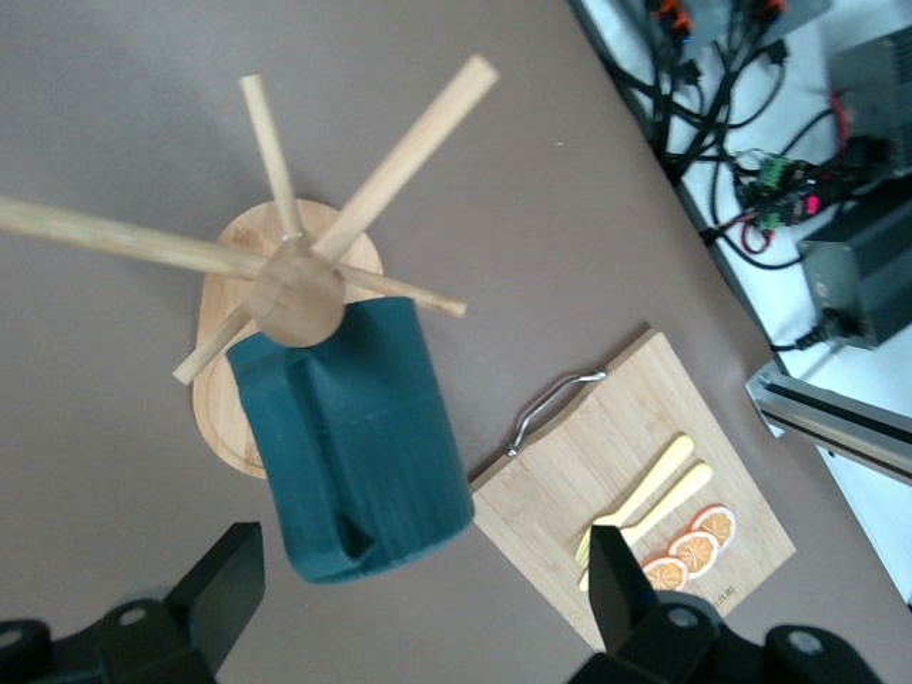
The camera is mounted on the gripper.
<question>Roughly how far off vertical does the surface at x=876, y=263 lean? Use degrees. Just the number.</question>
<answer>89</answer>
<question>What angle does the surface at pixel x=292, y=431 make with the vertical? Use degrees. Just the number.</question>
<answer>67</answer>
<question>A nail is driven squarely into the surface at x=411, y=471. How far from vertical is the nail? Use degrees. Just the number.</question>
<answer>33</answer>
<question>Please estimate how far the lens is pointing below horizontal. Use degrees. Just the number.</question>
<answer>71</answer>
